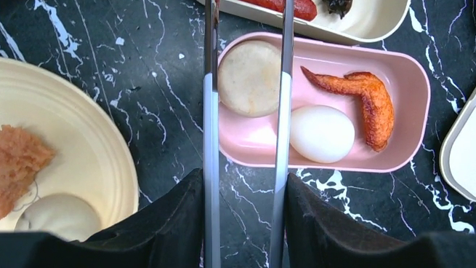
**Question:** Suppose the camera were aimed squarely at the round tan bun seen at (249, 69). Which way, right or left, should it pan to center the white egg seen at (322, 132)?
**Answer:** right

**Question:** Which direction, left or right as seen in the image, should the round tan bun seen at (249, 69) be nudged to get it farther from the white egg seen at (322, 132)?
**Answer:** left

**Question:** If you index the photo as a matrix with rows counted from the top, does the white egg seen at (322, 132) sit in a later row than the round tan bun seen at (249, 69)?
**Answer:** yes

